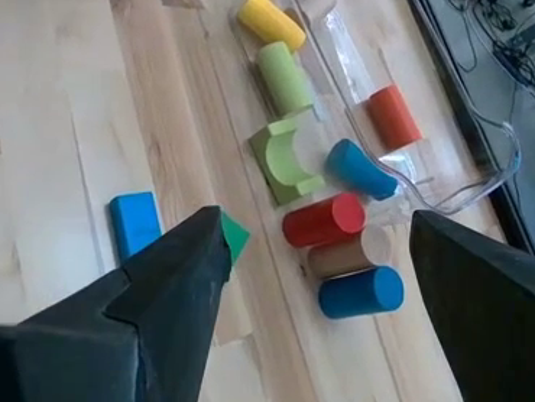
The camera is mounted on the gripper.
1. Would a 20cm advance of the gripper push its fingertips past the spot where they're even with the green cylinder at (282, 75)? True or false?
false
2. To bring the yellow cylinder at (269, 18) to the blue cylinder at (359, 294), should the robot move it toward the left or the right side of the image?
right
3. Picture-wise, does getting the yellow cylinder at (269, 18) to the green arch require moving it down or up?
down
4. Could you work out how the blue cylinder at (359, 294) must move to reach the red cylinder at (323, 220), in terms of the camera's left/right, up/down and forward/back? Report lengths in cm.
left 2.5cm, up 5.2cm, forward 0.4cm
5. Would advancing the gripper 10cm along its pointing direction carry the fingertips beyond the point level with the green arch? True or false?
false
